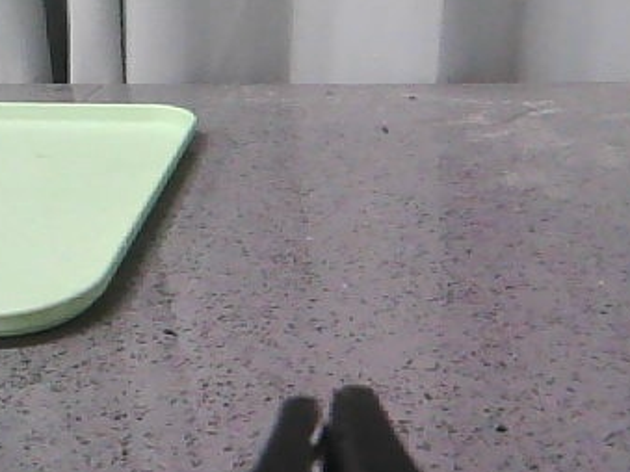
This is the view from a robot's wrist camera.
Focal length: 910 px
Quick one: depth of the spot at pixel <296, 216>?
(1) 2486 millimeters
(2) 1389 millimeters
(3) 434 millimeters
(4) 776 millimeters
3
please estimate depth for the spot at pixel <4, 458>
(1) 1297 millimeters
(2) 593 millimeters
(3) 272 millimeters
3
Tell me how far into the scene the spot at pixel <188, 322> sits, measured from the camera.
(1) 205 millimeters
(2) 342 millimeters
2
